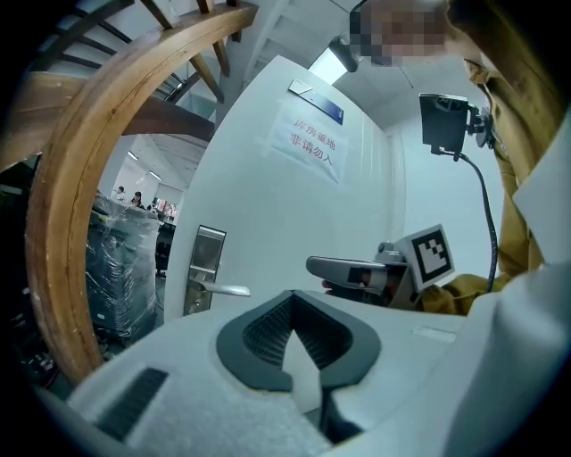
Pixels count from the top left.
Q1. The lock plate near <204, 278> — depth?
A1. 29.9 centimetres

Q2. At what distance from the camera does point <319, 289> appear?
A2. 44.4 centimetres

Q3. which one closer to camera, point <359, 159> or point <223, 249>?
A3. point <223, 249>

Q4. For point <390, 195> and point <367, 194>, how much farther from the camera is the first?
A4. 9.5 centimetres

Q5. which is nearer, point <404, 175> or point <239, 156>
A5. point <239, 156>

